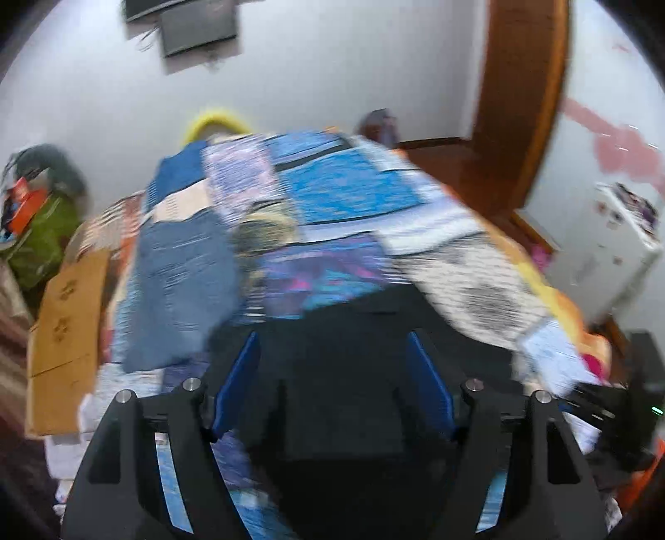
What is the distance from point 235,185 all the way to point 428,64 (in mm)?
1775

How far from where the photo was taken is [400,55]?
1225 millimetres

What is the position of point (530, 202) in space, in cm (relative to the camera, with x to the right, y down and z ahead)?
(112.7, -37.1, 110.6)

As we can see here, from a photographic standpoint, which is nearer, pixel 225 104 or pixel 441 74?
pixel 225 104

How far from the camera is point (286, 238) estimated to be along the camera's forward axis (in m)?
0.397

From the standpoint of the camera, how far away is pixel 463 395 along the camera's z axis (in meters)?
0.069

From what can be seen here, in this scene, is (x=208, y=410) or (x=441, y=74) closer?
(x=208, y=410)

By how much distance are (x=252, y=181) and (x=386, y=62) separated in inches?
56.38

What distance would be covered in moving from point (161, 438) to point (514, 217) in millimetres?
1732

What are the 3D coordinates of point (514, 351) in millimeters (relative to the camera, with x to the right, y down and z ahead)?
(246, 114, 269)

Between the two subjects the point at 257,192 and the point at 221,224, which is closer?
the point at 221,224

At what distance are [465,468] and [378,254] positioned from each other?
1.176ft

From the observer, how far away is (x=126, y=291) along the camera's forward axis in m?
0.410

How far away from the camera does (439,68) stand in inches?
54.43

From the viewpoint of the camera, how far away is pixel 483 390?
6.7 centimetres

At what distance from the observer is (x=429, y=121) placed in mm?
1749

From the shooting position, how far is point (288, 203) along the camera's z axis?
46.4 centimetres
